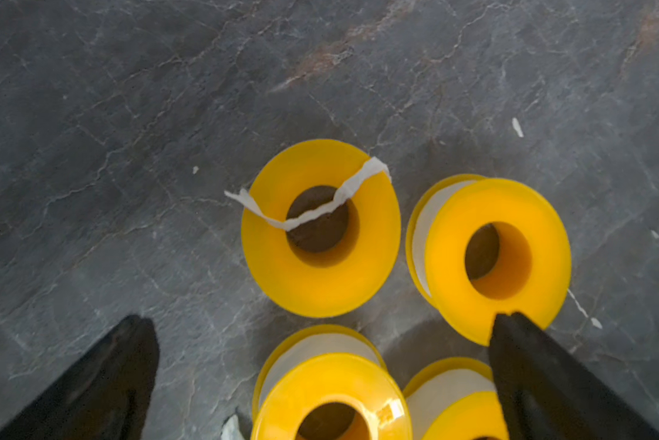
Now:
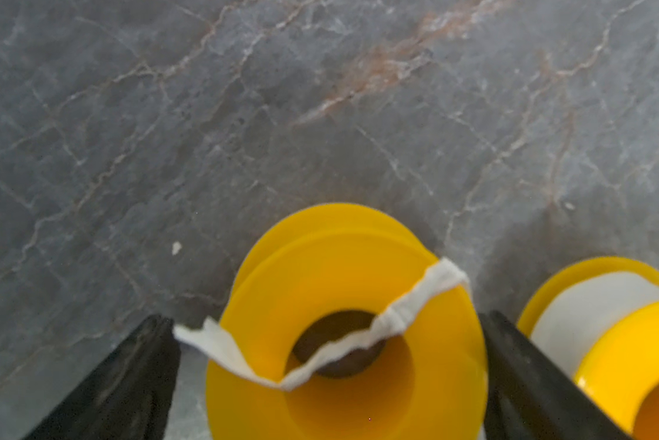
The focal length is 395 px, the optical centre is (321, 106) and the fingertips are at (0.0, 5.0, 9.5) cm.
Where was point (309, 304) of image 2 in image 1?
[299, 182]
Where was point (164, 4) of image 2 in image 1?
[189, 20]
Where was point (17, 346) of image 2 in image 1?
[92, 234]
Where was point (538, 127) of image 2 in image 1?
[420, 94]
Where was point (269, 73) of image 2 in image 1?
[253, 61]
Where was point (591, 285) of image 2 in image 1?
[450, 187]
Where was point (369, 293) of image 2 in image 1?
[332, 176]
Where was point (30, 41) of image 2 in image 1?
[106, 42]
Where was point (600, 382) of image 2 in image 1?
[445, 229]
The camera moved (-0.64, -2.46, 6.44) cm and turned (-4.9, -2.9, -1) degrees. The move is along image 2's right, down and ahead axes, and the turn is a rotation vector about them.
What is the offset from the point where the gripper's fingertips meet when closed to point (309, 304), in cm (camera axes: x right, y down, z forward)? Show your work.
In image 1: (299, 182)
Lens distortion: small
Corrected for the turn = (299, 182) rotated by (4.9, 2.9, 1) degrees = (318, 147)
Parallax in y = 147 − 304 = -157 px
Pixels from centre = 147 − 106 = 41 px
Depth = (focal length × move down − pixels from centre × move ahead) ÷ parallax = (395 × (-2.46) − 41 × 6.44) ÷ (-157) = (-971.7 − 264.04) ÷ (-157) = -1235.74 ÷ (-157) = 7.9 cm
Right of the camera ≈ -0.2 cm
Down from the camera ≈ 3.7 cm
Offset = (right, down, depth) − fingertips = (-0.2, 3.7, 7.9) − (0.0, 5.0, 9.5) = (-0.2, -1.3, -1.6) cm
Would closing now pinch that exact spot? no
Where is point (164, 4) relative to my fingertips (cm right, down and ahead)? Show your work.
In image 1: (189, 20)
Lens distortion: small
Corrected for the turn = (189, 20) rotated by (4.9, 2.9, 1) degrees = (210, -17)
Parallax in x = 210 − 164 = 46 px
Pixels from centre = 210 − 321 = -111 px
Depth = (focal length × move right − pixels from centre × move ahead) ÷ parallax = (395 × (-0.64) − (-111) × 6.44) ÷ 46 = (-252.8 − (-714.84)) ÷ 46 = 462.04 ÷ 46 = 10.0 cm
Right of the camera ≈ -4.0 cm
Down from the camera ≈ -2.4 cm
Offset = (right, down, depth) − fingertips = (-4.0, -2.4, 10.0) − (0.0, 5.0, 9.5) = (-4.0, -7.4, 0.5) cm
Would closing now pinch that exact spot? no
